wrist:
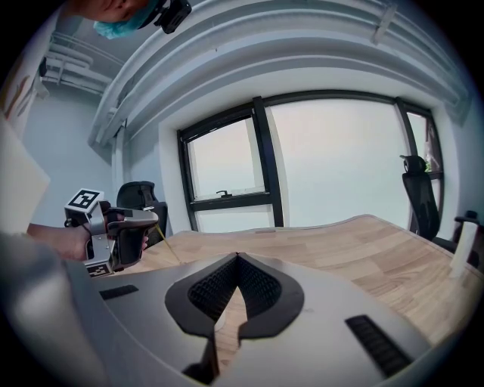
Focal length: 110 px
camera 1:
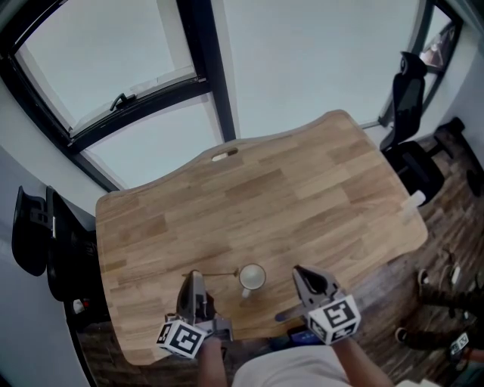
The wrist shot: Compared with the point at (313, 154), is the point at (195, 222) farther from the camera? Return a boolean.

True

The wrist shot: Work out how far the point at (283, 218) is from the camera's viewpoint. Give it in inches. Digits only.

35.4

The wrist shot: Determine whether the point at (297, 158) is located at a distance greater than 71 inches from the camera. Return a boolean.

False

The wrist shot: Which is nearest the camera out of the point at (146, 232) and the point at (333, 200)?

point at (146, 232)

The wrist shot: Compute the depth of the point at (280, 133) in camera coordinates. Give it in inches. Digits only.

35.1

